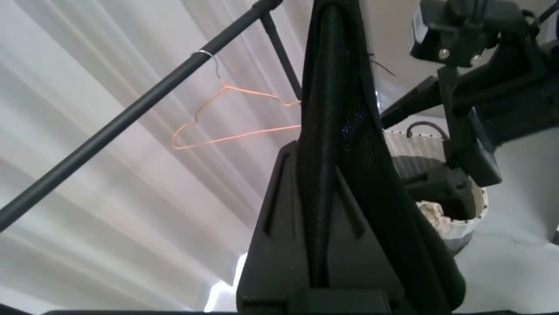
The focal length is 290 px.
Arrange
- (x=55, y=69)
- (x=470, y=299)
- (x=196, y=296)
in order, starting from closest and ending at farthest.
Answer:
(x=55, y=69) → (x=470, y=299) → (x=196, y=296)

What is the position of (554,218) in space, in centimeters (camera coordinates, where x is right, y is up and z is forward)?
(104.0, -22.2, 104.8)

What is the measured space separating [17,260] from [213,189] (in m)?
0.631

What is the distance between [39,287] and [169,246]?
39.9cm

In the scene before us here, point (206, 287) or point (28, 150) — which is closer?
point (28, 150)

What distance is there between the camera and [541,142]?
1.253 meters

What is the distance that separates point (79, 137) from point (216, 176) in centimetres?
51.0

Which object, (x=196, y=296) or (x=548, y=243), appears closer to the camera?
(x=548, y=243)

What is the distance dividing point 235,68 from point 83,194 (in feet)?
2.151

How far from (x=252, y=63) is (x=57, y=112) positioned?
25.89 inches

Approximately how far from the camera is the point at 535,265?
978 millimetres

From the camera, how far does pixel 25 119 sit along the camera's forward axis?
0.688 m

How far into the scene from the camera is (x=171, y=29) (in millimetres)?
848

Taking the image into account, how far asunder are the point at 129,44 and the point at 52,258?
684 millimetres

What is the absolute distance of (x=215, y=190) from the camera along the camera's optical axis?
1191 mm

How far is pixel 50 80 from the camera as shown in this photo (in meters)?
0.700

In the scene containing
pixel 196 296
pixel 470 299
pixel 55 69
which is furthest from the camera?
pixel 196 296

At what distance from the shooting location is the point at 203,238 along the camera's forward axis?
48.18 inches

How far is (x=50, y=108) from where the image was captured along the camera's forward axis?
715 mm

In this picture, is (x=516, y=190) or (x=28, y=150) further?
(x=516, y=190)

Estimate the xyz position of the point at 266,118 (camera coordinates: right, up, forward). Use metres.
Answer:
(-0.041, 0.176, 1.250)

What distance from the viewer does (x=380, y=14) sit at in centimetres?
142.0

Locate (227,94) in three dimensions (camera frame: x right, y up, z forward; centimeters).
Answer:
(-18.6, 24.4, 108.9)
